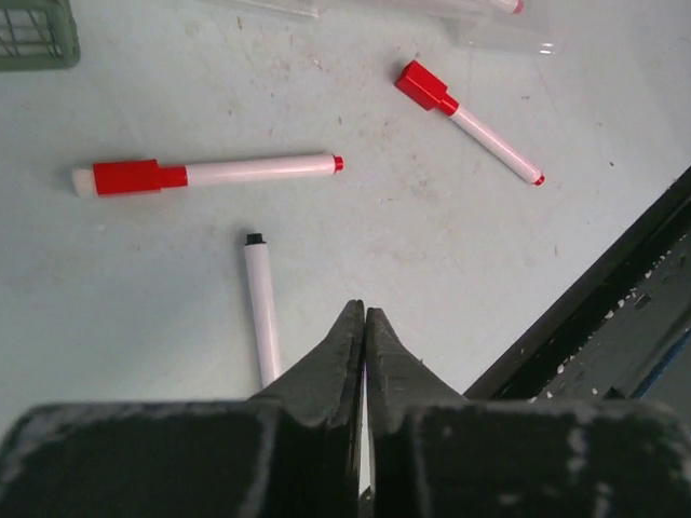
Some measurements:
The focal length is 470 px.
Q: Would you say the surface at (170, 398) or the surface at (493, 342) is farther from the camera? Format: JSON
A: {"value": "surface at (493, 342)"}
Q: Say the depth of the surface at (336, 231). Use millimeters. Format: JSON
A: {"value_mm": 229}
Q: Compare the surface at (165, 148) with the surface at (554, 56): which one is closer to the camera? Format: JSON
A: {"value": "surface at (165, 148)"}
